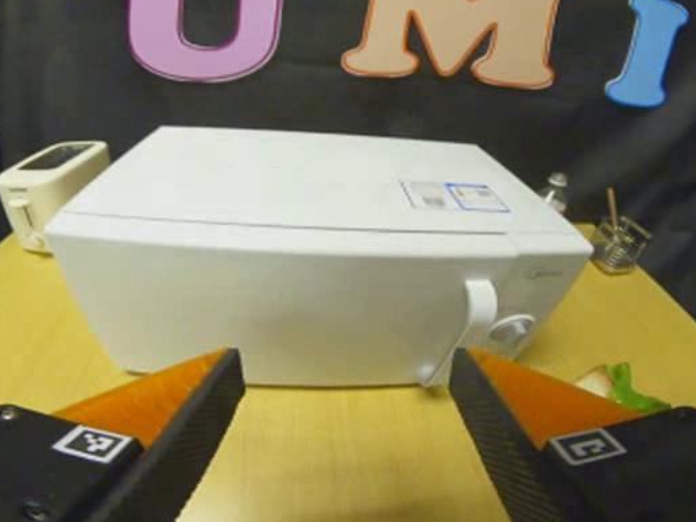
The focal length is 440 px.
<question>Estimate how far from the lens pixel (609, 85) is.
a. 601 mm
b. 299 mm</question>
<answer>a.</answer>
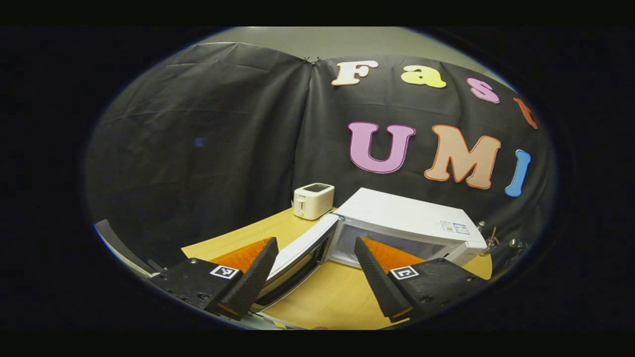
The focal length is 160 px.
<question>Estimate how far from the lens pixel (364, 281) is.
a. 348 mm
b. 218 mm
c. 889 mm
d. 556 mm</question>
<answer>a.</answer>
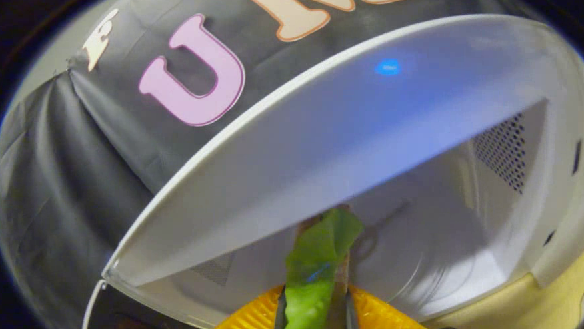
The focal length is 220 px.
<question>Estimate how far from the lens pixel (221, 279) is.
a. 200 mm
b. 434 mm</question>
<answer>a.</answer>
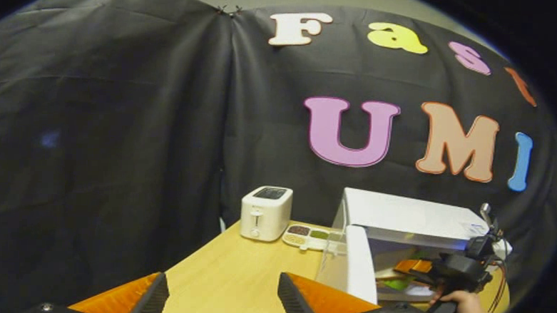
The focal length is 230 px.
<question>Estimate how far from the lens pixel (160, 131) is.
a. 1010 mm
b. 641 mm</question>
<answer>b.</answer>
